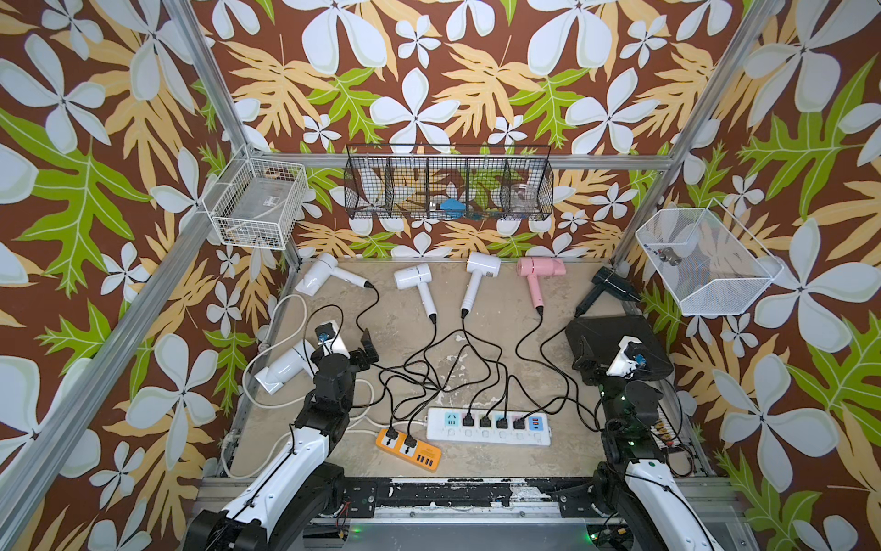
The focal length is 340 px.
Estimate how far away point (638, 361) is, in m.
0.659
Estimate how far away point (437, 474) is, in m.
0.793
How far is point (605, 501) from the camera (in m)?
0.675
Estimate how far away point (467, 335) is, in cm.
102.7
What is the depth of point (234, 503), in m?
0.445
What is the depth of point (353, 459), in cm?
81.5
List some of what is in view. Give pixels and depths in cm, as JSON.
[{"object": "pink dryer black cable", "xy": [502, 423], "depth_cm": 81.4}, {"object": "black hair dryer", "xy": [615, 283], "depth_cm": 111.5}, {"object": "white multicolour power strip", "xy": [443, 424], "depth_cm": 83.8}, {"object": "pink hair dryer", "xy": [532, 267], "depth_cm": 113.5}, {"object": "black mounting rail", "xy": [574, 497], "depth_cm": 74.9}, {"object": "large dryer white cable", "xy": [248, 395], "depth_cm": 91.8}]
